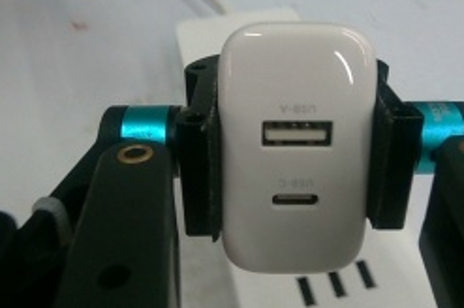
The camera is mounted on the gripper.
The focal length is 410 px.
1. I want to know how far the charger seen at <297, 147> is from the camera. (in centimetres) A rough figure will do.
9 cm
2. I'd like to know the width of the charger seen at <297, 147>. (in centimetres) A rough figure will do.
3 cm
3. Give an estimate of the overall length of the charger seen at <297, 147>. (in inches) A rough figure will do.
2 in
